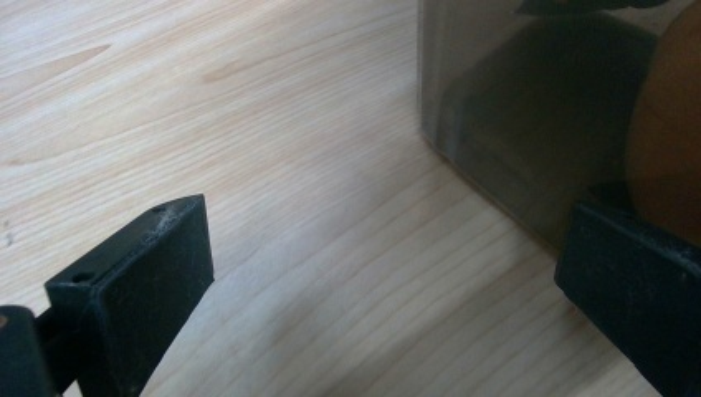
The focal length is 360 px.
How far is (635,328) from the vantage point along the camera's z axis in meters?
0.069

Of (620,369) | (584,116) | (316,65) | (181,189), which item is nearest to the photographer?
(584,116)

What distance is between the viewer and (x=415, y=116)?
15.6 centimetres

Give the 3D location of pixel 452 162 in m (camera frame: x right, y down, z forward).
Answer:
(0.040, -0.014, 0.143)

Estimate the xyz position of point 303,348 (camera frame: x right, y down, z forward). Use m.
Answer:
(-0.015, 0.049, 0.117)

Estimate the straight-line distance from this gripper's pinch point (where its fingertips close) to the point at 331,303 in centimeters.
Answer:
3.4

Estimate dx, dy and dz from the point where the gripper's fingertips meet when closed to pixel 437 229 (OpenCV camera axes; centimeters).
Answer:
(2.2, 0.4, 1.9)

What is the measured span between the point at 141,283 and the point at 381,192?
93 mm

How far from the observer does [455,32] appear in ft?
0.312

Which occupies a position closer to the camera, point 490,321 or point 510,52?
point 510,52

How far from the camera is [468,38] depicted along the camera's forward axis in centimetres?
9.3

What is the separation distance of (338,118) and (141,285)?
0.113m

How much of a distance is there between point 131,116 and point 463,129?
0.148m

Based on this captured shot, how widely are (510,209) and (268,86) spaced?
4.65 inches

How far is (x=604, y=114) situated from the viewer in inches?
3.35

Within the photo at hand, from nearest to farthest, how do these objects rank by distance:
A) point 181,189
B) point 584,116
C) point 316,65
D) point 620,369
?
point 584,116, point 620,369, point 181,189, point 316,65

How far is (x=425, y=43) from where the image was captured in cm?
10.7

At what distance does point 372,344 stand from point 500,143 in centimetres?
7.4

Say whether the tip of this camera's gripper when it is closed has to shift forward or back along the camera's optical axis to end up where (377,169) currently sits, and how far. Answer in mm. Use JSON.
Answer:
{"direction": "forward", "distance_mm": 31}

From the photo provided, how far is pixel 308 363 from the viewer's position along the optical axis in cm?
11.4

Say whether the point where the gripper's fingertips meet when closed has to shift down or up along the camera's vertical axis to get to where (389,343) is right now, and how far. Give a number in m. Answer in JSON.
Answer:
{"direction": "down", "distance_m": 0.039}

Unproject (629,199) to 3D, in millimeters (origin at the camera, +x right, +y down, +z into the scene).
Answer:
(65, 0, 83)

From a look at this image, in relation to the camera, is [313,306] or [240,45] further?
[240,45]

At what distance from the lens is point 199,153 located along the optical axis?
0.504 ft

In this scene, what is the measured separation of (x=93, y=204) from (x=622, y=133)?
0.182 m

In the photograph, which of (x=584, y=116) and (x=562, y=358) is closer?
(x=584, y=116)

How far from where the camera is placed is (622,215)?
0.075 meters
